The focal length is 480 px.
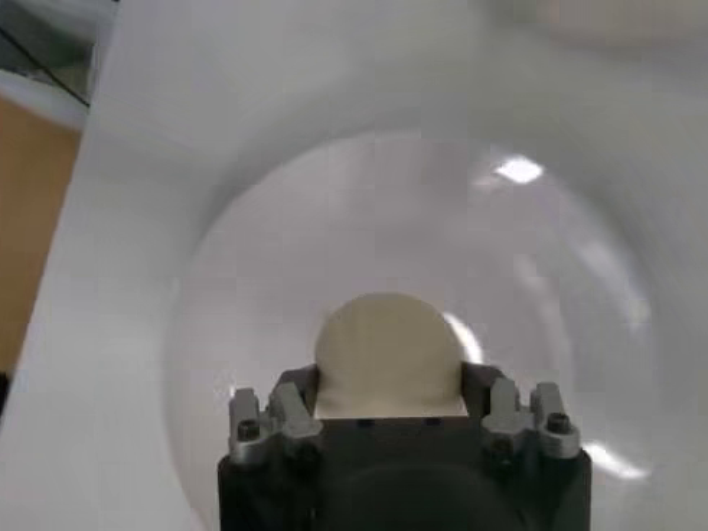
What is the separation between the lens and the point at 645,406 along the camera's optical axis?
310 millimetres

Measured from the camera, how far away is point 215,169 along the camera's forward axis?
0.327 metres

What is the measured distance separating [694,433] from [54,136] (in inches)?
51.25

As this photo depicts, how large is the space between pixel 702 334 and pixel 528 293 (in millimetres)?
131

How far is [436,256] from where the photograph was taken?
318 mm

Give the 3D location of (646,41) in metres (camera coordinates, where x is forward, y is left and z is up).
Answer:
(0.315, -0.200, 0.153)

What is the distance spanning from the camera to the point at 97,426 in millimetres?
335

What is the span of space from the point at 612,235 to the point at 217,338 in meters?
0.276

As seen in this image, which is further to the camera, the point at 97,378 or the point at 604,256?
the point at 97,378

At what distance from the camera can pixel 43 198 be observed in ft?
3.749

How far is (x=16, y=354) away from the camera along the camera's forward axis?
1.159 m

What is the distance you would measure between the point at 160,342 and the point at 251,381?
68 mm

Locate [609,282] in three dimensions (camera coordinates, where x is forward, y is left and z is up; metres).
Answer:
(0.303, -0.167, -0.011)

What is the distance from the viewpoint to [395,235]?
0.318m

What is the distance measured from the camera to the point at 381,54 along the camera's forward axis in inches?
12.64

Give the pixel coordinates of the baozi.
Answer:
(388, 347)
